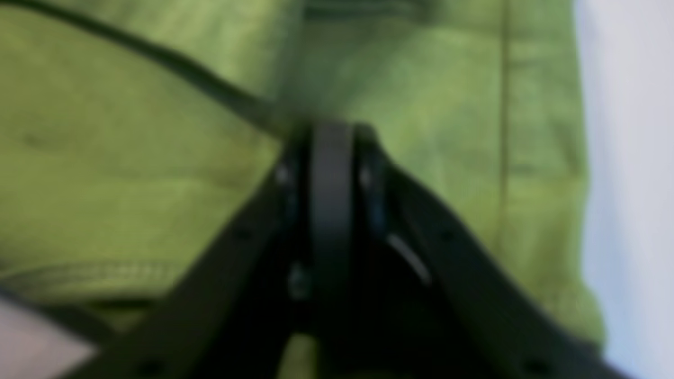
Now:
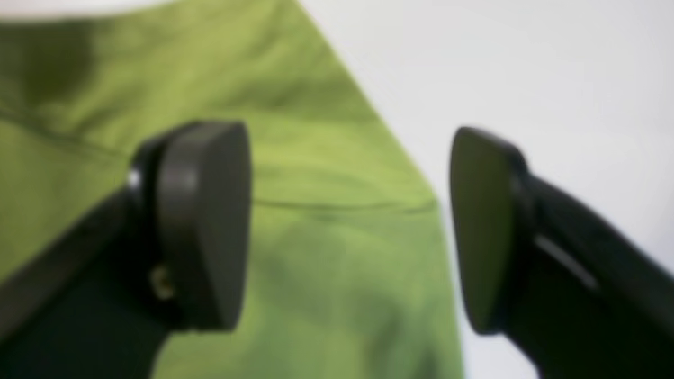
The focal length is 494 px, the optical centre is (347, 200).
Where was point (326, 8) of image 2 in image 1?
out of view
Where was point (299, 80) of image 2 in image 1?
out of view
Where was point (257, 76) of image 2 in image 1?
out of view
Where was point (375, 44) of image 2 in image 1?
out of view
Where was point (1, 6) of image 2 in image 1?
out of view
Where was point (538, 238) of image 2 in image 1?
on the gripper
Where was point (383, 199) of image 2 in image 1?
out of view
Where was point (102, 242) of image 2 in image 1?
on the gripper
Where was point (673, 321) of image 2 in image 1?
on the gripper
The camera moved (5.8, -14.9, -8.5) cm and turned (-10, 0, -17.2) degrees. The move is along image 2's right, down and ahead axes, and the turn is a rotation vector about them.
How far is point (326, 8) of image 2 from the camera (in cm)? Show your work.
Same point in image 1: out of view, so can't triangulate
Estimated depth ≈ 20.2 cm
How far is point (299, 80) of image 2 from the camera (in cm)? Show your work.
Same point in image 1: out of view, so can't triangulate
Estimated depth ≈ 20.1 cm
